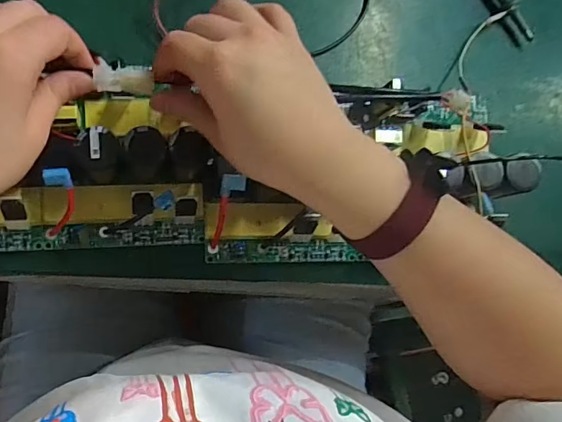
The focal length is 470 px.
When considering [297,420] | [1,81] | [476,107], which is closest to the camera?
[1,81]

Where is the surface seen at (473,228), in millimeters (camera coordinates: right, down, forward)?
(108, 11, 293)

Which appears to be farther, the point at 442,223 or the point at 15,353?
the point at 15,353

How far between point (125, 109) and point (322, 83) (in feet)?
0.514

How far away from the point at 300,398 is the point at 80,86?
0.748 feet

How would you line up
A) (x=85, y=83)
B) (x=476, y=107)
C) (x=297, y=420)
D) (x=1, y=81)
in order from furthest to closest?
(x=476, y=107)
(x=85, y=83)
(x=297, y=420)
(x=1, y=81)

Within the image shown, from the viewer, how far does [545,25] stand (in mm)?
480

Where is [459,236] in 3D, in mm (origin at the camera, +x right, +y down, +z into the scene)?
(99, 16, 290)

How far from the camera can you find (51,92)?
26.4cm

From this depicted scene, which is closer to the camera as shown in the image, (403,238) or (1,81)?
(1,81)

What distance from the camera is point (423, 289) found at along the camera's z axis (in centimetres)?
30.1

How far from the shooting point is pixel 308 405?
26.2cm

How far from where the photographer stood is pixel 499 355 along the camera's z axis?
0.990 feet

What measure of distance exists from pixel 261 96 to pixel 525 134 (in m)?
0.310

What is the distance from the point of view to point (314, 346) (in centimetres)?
55.3

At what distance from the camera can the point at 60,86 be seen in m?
0.268

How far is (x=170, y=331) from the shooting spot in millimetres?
523

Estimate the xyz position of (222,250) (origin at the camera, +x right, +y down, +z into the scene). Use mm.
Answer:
(-46, 31, 359)

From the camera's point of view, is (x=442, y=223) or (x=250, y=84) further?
(x=442, y=223)

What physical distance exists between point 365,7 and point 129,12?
0.196 metres

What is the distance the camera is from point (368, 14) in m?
0.426

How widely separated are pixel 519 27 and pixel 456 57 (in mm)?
63

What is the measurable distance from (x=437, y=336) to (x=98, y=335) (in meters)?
0.324
